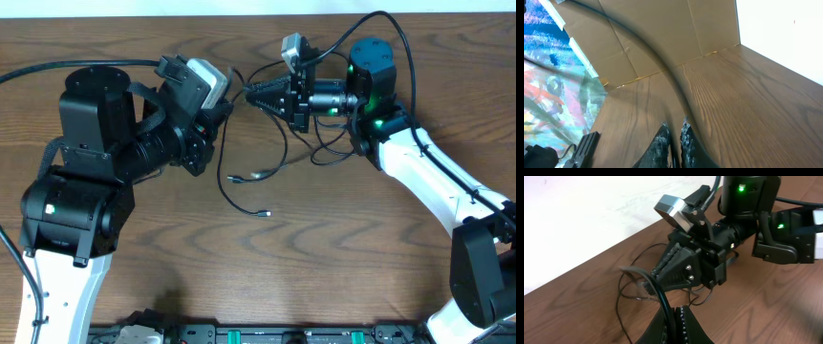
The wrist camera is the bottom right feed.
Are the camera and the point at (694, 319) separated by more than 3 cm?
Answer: yes
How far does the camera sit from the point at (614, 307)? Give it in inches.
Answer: 18.7 in
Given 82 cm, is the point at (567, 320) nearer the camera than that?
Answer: yes
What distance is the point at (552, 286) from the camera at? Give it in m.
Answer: 0.516 m
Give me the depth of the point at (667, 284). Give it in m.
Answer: 0.211 m
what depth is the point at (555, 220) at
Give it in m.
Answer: 0.424 m
